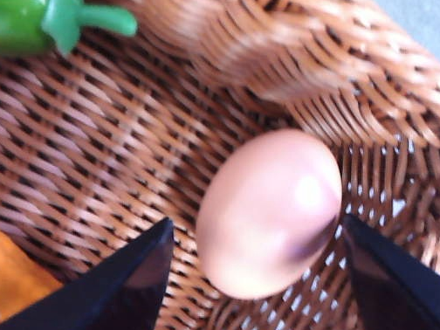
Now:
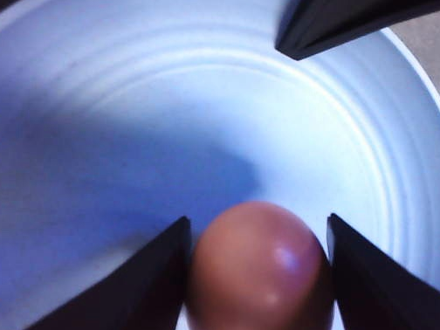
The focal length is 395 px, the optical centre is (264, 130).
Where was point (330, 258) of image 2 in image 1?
on the gripper
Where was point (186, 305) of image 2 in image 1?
on the gripper
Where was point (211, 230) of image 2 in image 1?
moved
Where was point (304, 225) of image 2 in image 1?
moved
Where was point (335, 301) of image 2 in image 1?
on the gripper
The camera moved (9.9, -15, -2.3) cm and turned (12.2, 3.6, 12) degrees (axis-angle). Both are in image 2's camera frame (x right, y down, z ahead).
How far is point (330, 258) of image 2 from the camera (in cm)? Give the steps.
Match in image 1: it moves with the camera, so can't triangulate
Depth ≈ 11.5 cm
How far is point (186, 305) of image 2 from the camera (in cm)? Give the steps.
Match in image 1: it moves with the camera, so can't triangulate
Depth ≈ 10.5 cm
